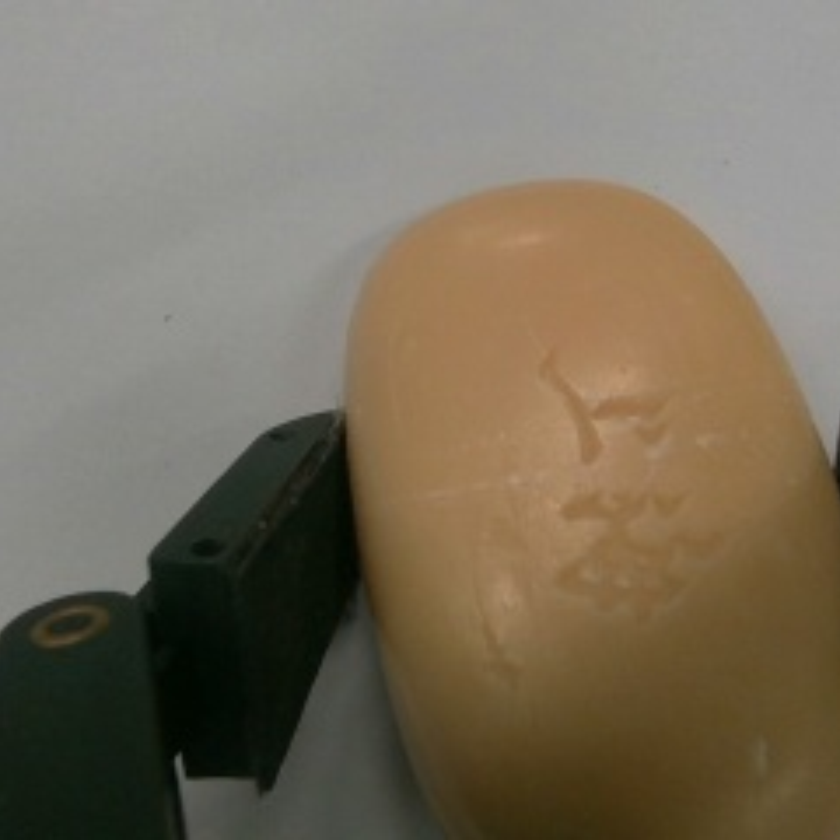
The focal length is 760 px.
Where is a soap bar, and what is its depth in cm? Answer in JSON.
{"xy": [621, 607], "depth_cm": 7.1}
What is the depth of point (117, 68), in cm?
13.0
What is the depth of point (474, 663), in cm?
7.0
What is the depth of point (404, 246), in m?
0.092
